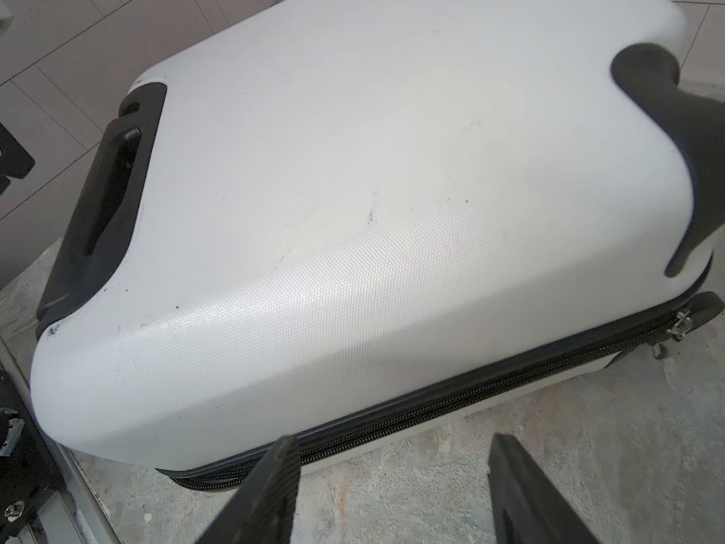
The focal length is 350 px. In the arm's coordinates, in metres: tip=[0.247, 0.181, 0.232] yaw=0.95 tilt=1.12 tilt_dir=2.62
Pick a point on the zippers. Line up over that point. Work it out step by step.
Zippers: pixel (450, 404)
Spot straight below the gripper: (457, 503)
Gap right in the image ≈ 0.009 m
Gap up in the image ≈ 0.034 m
Image right, in the arm's axes = (cos(yaw), sin(yaw)) = (cos(0.95), sin(0.95)) = (0.582, 0.813)
Image up, in the arm's axes = (-sin(yaw), cos(yaw)) = (-0.813, 0.582)
Move = gap right × image right + gap up × image up = 0.009 × (0.582, 0.813) + 0.034 × (-0.813, 0.582) = (-0.022, 0.027) m
New position = tip + move = (0.247, 0.181) + (-0.022, 0.027) = (0.225, 0.208) m
Length of the move = √((-0.022)² + 0.027²) = 0.035 m
Lined up to begin with (within 0.02 m)? 0.035 ≥ 0.02, so no
